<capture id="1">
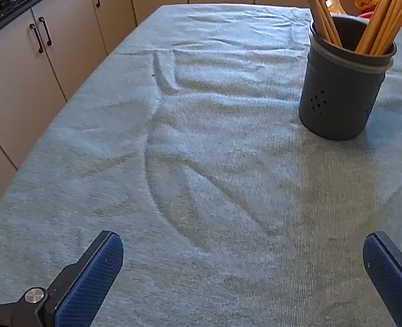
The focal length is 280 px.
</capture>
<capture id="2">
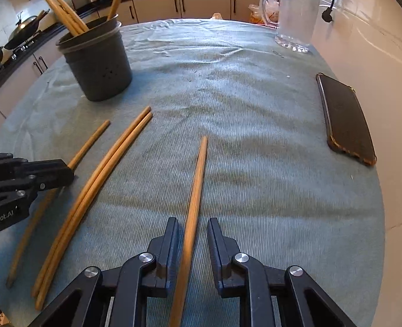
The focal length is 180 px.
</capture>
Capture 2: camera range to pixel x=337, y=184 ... 138 mm
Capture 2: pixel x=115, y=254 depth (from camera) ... 113 mm
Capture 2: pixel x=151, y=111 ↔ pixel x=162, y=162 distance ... 69 mm
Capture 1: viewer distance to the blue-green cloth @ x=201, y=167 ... 257 mm
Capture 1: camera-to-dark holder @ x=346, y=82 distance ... 207 mm
